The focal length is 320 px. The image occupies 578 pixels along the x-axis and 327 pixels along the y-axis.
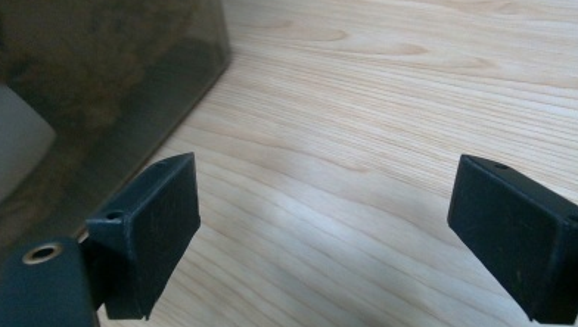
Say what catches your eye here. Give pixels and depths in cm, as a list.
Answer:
- box wall [90, 62]: 12.6 cm

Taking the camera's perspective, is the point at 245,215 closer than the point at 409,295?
No

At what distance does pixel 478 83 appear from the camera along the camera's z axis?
0.558 feet

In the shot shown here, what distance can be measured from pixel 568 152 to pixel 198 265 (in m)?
0.169

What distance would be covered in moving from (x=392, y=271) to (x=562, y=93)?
5.11 inches

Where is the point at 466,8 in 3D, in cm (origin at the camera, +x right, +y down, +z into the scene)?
(11.8, -10.4, 20.9)

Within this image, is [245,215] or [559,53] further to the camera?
[559,53]

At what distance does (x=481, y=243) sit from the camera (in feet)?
0.273

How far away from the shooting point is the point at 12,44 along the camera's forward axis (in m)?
0.102

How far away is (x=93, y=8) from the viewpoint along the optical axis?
0.392 feet

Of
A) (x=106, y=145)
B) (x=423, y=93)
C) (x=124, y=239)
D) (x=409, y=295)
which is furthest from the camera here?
(x=423, y=93)

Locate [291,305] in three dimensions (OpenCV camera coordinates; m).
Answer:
(0.001, 0.054, 0.121)

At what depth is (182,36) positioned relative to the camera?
0.161 metres

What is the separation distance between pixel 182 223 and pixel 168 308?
0.060m

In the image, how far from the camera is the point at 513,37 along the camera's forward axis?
0.187m

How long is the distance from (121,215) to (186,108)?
0.420ft

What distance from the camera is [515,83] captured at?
0.547 ft

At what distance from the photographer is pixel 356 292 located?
121 millimetres
